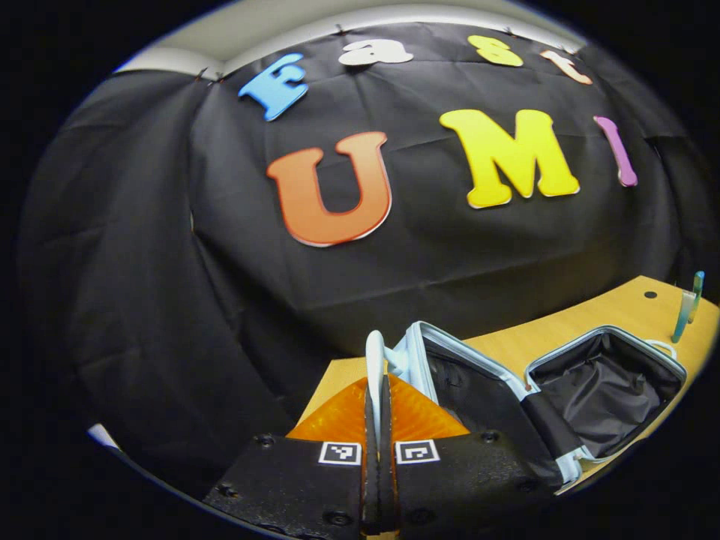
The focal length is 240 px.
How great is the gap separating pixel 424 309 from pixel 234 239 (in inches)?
18.86

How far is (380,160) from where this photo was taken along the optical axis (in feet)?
1.540

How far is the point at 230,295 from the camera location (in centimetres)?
54.1

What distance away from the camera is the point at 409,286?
0.493 meters

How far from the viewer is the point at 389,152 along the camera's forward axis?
0.462m

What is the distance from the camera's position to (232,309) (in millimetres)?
538

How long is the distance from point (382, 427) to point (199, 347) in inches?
21.34

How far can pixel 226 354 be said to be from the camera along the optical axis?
480 millimetres

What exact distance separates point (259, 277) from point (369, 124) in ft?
1.584

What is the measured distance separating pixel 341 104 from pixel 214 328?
2.285 ft

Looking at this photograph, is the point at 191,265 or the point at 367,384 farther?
the point at 191,265

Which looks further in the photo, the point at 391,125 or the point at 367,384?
the point at 391,125

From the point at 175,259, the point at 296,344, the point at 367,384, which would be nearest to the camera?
the point at 367,384

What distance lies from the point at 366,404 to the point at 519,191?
540 mm

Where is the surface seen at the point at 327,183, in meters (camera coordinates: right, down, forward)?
(-0.076, -0.219, 0.498)

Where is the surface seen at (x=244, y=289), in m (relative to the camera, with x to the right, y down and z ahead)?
(-0.290, 0.053, 0.547)

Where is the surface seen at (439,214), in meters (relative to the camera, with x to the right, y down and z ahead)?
(0.164, -0.133, 0.461)

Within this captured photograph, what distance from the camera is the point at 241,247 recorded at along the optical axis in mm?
519

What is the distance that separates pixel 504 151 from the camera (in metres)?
0.398

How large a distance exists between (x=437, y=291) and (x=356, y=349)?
0.251 metres

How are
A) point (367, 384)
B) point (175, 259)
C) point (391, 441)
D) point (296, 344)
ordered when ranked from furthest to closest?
point (296, 344) → point (175, 259) → point (367, 384) → point (391, 441)

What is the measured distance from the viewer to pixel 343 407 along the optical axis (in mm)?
96
